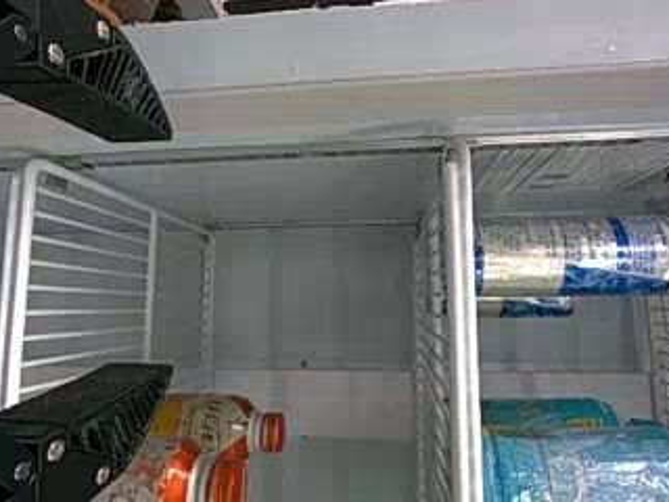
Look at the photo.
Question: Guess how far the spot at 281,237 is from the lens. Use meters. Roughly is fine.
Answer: Roughly 0.63 meters

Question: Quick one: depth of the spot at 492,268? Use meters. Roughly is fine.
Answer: Roughly 0.28 meters

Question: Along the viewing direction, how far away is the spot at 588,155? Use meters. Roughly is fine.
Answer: Roughly 0.33 meters

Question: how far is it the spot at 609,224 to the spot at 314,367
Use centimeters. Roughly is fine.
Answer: Roughly 41 centimeters

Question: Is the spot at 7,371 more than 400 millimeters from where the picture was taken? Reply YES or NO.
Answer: NO

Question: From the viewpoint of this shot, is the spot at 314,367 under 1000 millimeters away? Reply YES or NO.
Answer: YES

